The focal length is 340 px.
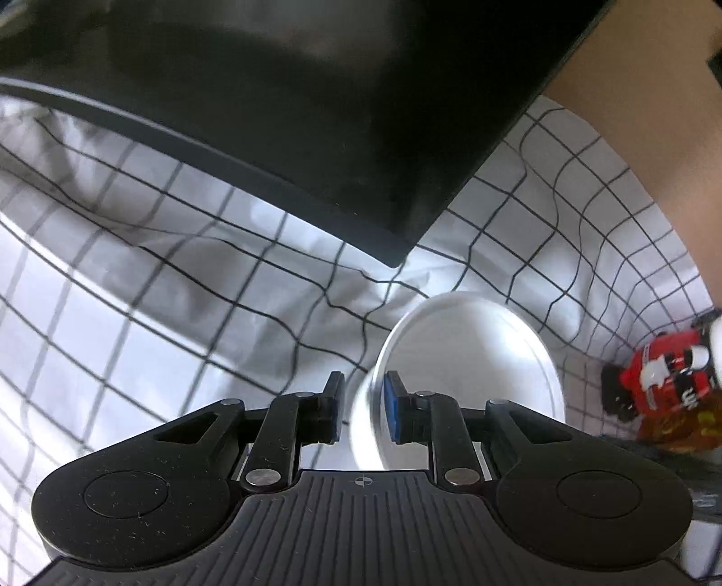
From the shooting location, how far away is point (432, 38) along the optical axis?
0.087 meters

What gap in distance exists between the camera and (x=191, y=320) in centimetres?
15.3

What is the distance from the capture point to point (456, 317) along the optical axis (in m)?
0.190

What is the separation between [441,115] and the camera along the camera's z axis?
109 mm

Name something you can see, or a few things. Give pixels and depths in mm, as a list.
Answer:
- white paper bowl (474,360): 196 mm
- dark monitor (315,112): 121 mm
- black-and-white checked cloth (135,325): 142 mm

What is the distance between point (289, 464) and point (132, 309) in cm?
13.2

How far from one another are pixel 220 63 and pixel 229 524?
0.158 meters

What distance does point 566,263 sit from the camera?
0.253 m

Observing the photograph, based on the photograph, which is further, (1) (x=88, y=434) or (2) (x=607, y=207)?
(2) (x=607, y=207)

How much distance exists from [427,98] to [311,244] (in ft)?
0.480

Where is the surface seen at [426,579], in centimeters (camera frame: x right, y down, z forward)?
(0.9, 4.1, 3.5)

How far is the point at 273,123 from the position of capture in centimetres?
12.9

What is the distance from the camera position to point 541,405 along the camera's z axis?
0.183 metres

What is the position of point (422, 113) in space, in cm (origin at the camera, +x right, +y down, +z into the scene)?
(2.3, -6.8, 11.1)

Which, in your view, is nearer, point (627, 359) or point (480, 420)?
point (480, 420)

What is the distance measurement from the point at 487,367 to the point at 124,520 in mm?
199

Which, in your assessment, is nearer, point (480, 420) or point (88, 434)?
point (480, 420)

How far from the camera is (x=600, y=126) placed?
0.645ft
